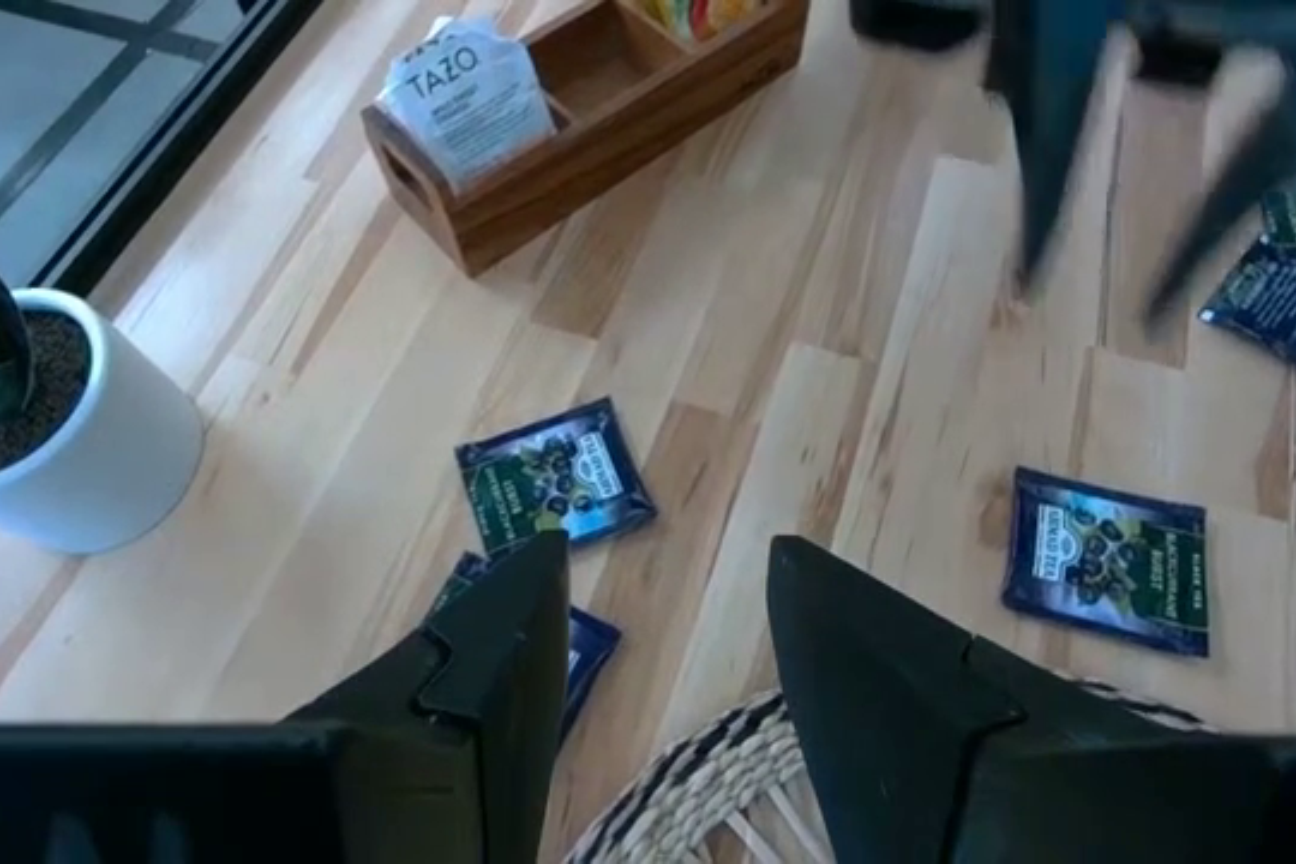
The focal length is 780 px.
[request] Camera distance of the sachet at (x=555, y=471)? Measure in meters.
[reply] Maybe 0.352 meters.
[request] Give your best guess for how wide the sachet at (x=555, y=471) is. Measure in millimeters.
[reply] Maybe 74 millimeters.
